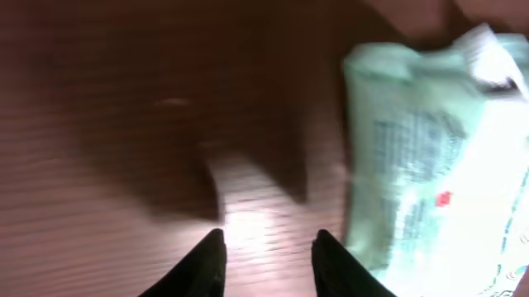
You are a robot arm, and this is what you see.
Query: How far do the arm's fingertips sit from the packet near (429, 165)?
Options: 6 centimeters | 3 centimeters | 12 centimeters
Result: 6 centimeters
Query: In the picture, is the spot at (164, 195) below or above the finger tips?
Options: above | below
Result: above
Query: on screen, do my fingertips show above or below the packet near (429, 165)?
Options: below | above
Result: below
